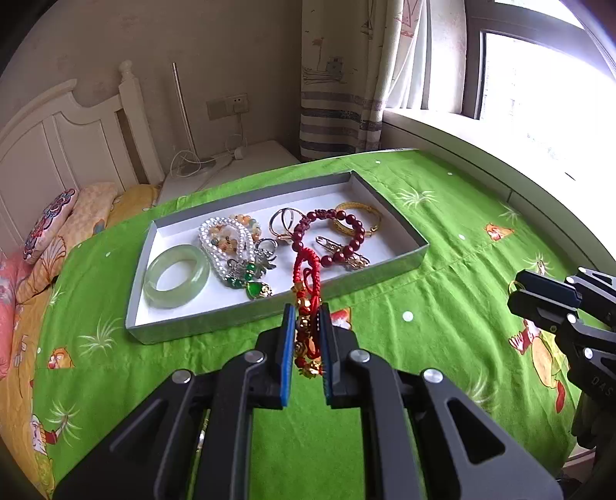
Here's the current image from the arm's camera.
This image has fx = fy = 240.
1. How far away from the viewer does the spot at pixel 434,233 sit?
Roughly 26.2 centimeters.
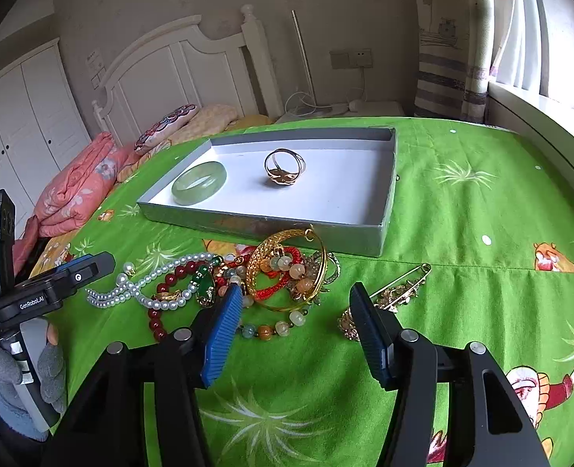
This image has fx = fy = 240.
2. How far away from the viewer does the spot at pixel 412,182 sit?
Roughly 21.3 centimeters.
